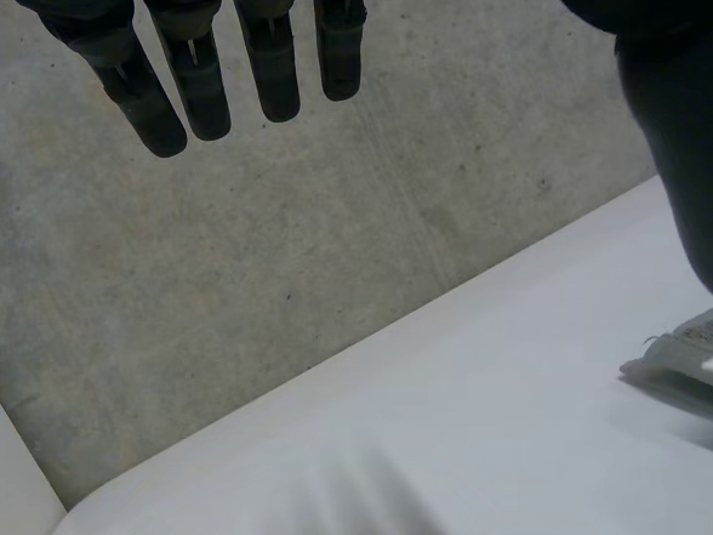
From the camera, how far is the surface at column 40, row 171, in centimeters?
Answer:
56.5 cm
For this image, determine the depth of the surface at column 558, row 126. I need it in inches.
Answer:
28.8 in
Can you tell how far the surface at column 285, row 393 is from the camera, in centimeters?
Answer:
59.4 cm
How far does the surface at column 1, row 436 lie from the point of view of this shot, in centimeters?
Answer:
52.2 cm
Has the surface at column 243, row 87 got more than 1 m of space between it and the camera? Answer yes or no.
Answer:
no
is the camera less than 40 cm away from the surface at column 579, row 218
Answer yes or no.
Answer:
no
